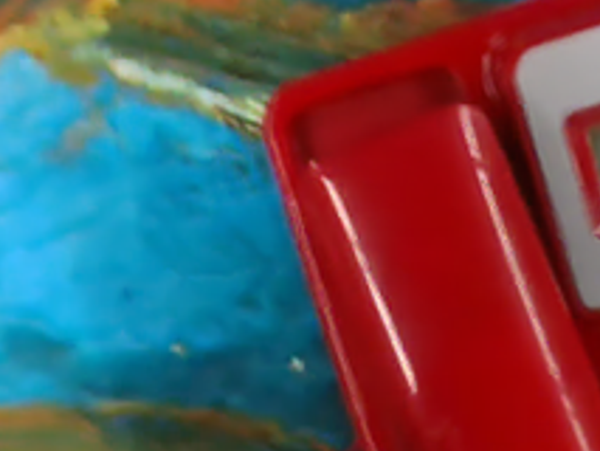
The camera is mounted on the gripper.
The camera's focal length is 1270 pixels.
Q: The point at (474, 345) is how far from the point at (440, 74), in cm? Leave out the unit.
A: 6.7
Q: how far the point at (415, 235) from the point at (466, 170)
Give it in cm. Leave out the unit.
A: 1.9
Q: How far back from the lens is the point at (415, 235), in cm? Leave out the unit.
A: 29.9
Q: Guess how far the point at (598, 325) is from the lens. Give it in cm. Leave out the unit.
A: 31.3
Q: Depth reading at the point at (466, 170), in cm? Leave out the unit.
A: 29.6
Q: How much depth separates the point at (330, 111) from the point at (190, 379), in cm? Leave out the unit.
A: 6.1
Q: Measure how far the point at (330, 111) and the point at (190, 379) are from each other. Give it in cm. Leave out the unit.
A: 10.3
